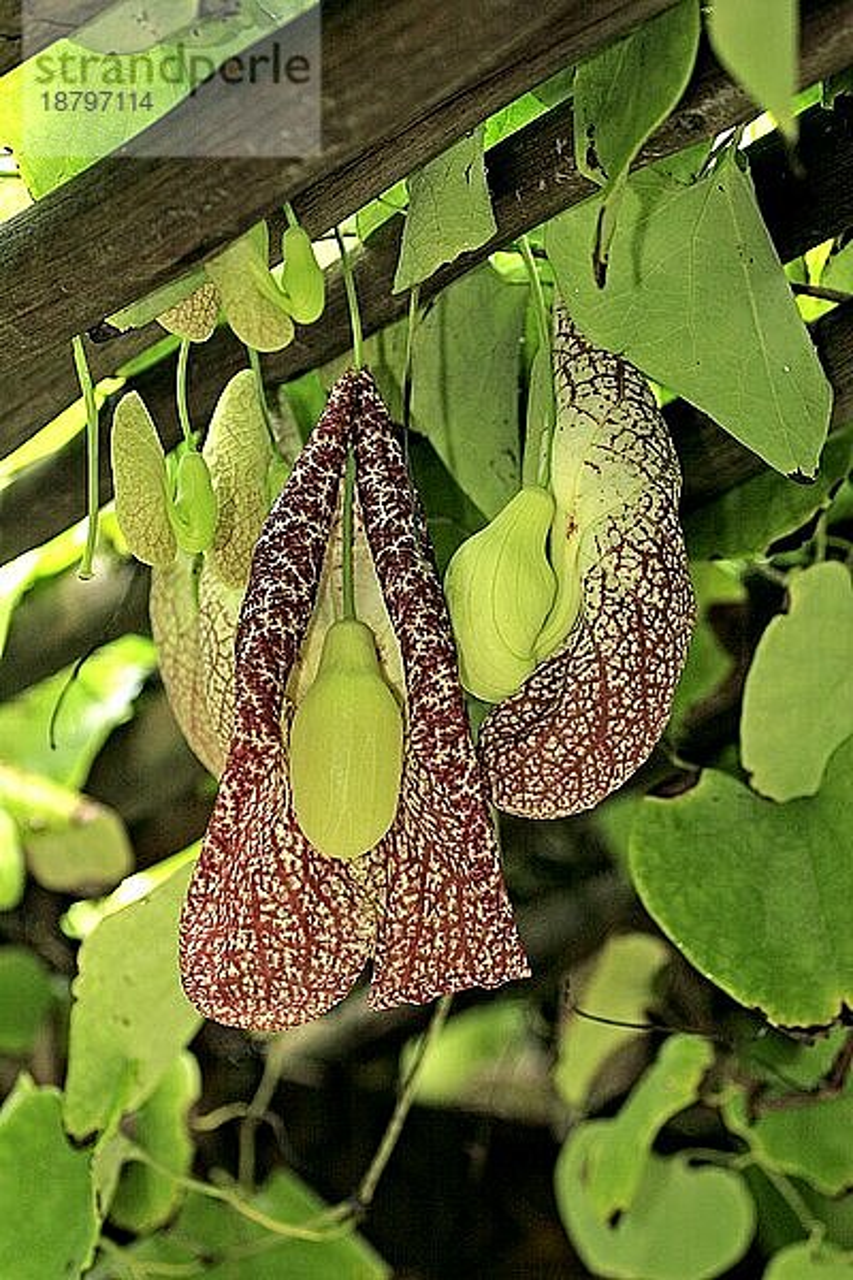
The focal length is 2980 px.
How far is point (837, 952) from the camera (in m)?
0.922
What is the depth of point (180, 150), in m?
0.645
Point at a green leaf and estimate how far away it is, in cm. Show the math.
Pixel: (700, 308)
Endpoints: (598, 201), (819, 449)
Apparent size = √((819 - 598)² + (449 - 201)²) = 332 px
Physical size ≈ 8.3 cm
Depth = focal length · physical size / apparent size = 2980 · 8.3 / 332 = 74.5 cm
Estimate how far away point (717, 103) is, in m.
0.692
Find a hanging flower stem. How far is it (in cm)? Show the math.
Pixel: (352, 466)
Endpoints: (340, 231), (348, 615)
Apparent size = √((348 - 340)² + (615 - 231)²) = 384 px
Physical size ≈ 9.4 cm
Depth = focal length · physical size / apparent size = 2980 · 9.4 / 384 = 72.9 cm
